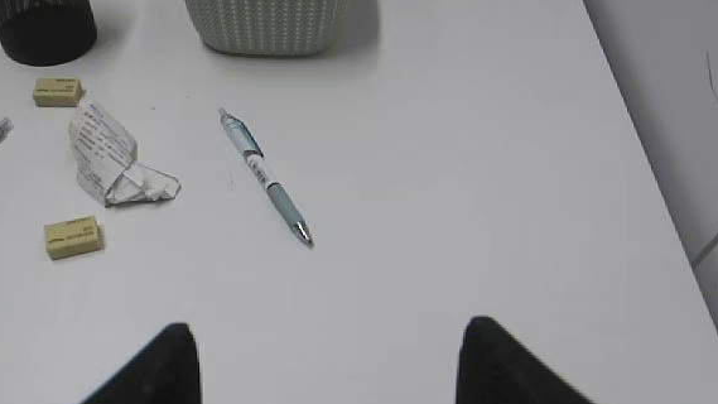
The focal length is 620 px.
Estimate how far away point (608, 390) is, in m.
0.371
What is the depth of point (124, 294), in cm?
38.8
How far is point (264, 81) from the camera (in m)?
0.522
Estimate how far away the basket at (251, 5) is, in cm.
50.2
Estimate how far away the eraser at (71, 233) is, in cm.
40.1
